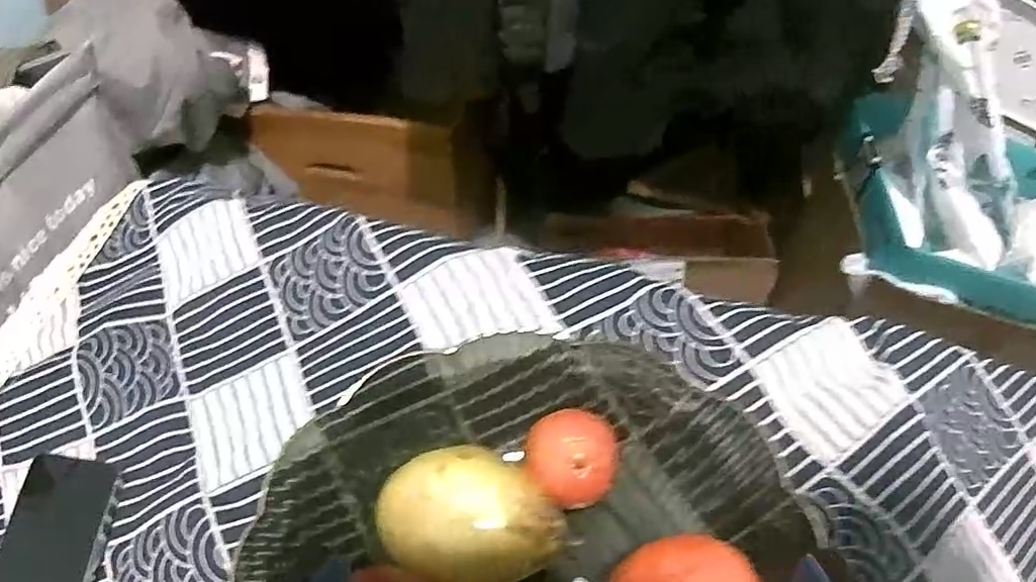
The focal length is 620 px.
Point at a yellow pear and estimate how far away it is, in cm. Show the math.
Location: (462, 536)
Edge pixels: (409, 461), (515, 580)
Apparent size = √((515 − 409)² + (580 − 461)²) = 159 px
Physical size ≈ 6.6 cm
Distance = focal length × physical size ÷ apparent size = 620 × 6.6 ÷ 159 = 25.7 cm
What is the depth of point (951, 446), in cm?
31.8
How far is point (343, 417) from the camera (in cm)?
30.7
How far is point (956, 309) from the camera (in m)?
0.49
